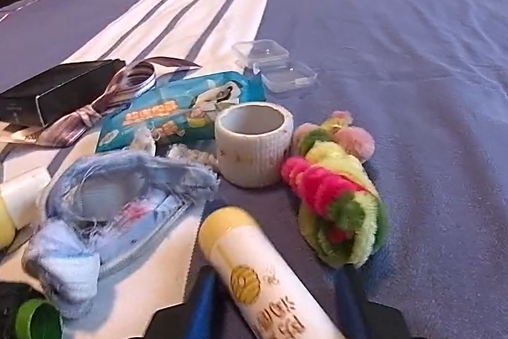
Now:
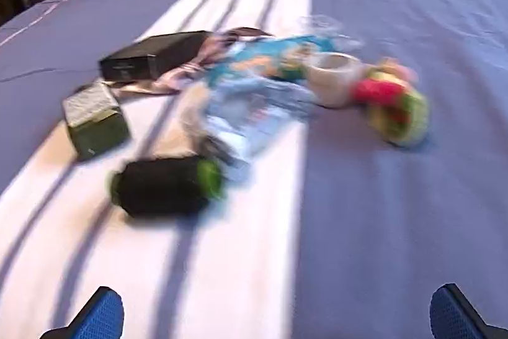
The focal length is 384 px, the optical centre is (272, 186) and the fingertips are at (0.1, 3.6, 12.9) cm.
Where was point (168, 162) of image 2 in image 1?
out of view
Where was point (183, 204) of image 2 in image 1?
out of view
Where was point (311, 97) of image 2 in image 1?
[210, 179]
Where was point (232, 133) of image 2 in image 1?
[73, 257]
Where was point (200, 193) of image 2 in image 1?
out of view
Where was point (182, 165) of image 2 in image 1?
out of view
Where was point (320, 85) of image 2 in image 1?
[229, 157]
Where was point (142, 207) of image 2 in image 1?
out of view
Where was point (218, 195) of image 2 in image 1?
out of view
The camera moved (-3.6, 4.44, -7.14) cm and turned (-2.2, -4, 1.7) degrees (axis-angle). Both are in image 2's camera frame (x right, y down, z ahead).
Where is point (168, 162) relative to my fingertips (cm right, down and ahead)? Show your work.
Match in image 1: out of view, so can't triangulate
Estimated depth ≈ 16.9 cm
Right of the camera = (x - centre x) × depth / focal length = (168 - 272) × 16.9 / 384 = -4.6 cm
Down from the camera = (y - centre y) × depth / focal length = (162 - 186) × 16.9 / 384 = -1.1 cm
From the fingertips = (right, down, depth) - fingertips = (-4.6, -1.1, 16.9) - (0.1, 3.6, 12.9) = (-4.7, -4.7, 4.0) cm
Between the fingers? no
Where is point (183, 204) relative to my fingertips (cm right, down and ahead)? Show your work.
Match in image 1: out of view, so can't triangulate
Estimated depth ≈ 16.7 cm
Right of the camera = (x - centre x) × depth / focal length = (183 - 272) × 16.7 / 384 = -3.9 cm
Down from the camera = (y - centre y) × depth / focal length = (204 - 186) × 16.7 / 384 = 0.8 cm
From the fingertips = (right, down, depth) - fingertips = (-3.9, 0.8, 16.7) - (0.1, 3.6, 12.9) = (-4.0, -2.8, 3.8) cm
Between the fingers? no
